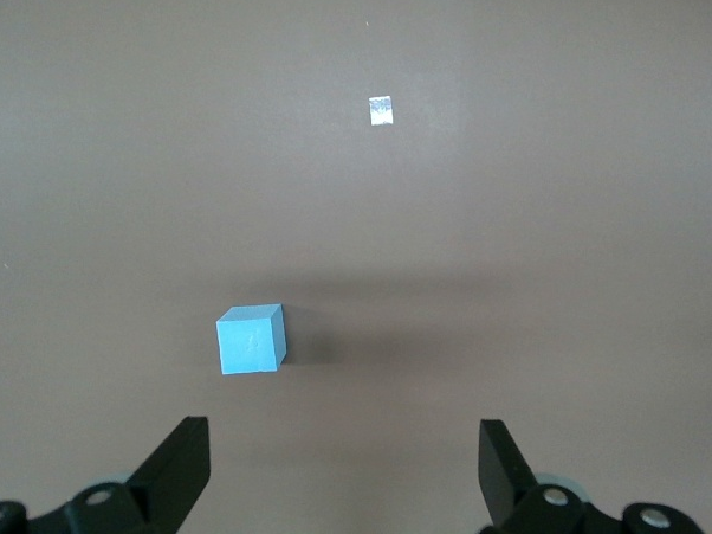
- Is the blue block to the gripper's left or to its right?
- left
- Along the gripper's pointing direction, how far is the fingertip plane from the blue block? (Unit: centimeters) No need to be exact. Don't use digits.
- thirty-four centimetres
